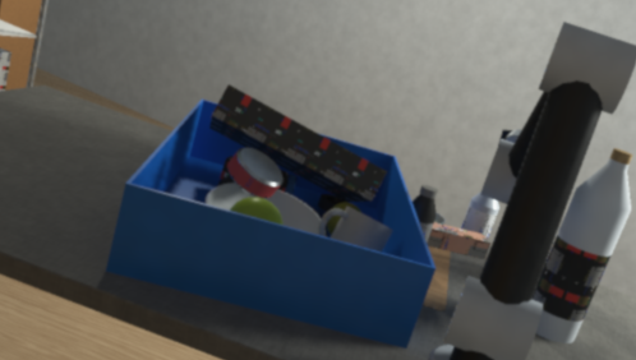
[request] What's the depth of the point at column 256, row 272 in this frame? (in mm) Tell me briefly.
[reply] It's about 974 mm away.
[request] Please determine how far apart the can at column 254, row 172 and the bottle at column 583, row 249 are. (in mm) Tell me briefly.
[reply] Roughly 513 mm.
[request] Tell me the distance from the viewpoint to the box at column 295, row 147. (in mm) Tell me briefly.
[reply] About 1278 mm from the camera.
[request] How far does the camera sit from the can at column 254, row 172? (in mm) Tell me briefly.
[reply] Looks like 1170 mm.
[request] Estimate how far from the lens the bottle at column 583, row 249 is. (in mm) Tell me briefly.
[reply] About 1133 mm.
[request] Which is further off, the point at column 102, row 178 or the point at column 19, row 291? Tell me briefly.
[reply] The point at column 19, row 291 sits farther back.
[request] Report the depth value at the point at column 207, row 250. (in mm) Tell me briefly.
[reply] About 967 mm from the camera.
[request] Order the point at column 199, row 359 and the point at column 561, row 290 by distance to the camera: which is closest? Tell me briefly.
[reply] Looks like the point at column 561, row 290.
